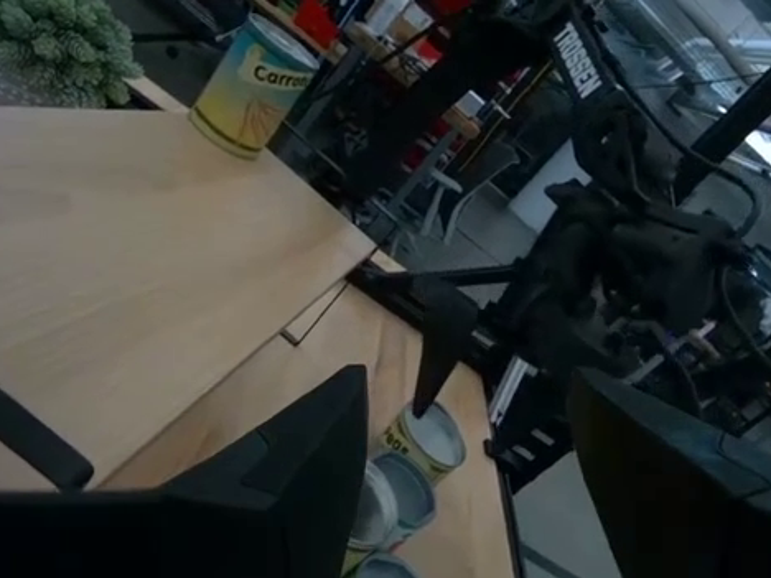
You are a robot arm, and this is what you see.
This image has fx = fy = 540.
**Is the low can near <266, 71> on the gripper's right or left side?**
left

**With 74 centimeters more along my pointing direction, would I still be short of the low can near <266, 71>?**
nope

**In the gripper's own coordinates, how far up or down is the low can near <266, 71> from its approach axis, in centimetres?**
8.4 up

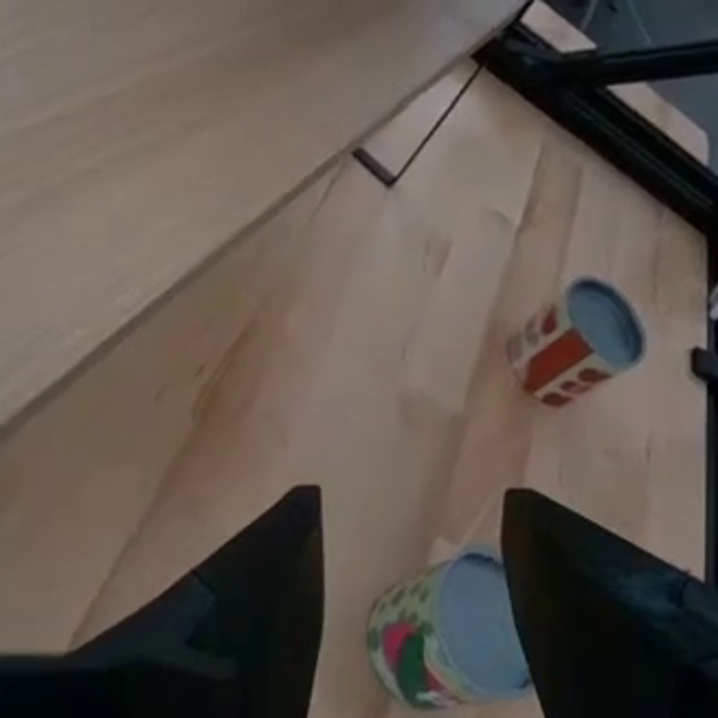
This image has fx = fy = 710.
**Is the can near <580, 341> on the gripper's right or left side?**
right

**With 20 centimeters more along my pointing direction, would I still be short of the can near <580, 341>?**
yep

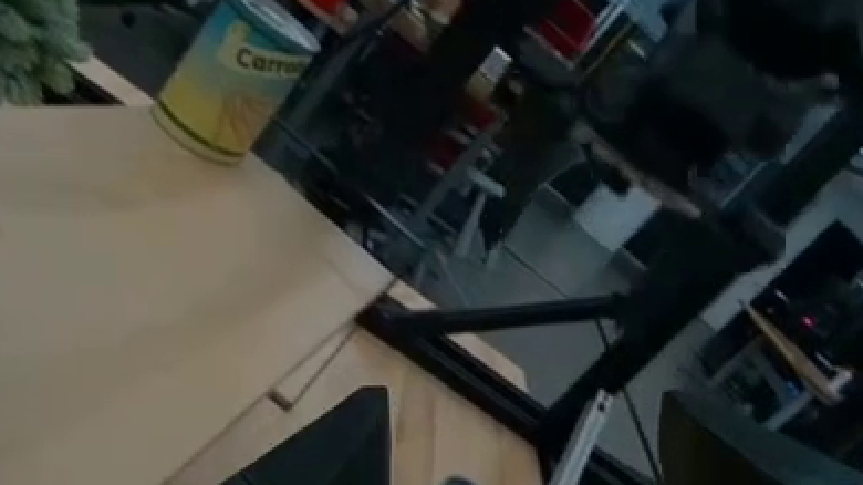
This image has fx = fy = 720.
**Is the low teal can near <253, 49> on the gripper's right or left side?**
left

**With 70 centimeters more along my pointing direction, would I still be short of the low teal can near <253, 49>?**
nope

